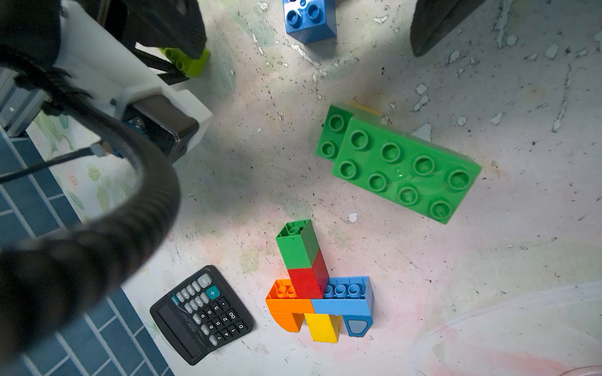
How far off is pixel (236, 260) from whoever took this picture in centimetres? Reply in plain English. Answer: 30.5 cm or so.
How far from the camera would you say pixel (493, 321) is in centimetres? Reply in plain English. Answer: Close to 21.1 cm.
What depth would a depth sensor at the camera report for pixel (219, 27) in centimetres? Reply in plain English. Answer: Close to 21.3 cm.
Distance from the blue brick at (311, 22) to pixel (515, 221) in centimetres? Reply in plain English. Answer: About 22.7 cm apart.
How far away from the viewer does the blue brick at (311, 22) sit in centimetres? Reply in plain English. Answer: About 15.1 cm.
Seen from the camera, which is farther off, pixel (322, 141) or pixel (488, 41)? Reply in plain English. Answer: Pixel (488, 41) is deeper.
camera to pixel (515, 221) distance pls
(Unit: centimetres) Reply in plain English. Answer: It's roughly 18.1 cm from the lens.
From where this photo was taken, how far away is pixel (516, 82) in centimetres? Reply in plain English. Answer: About 15.5 cm.
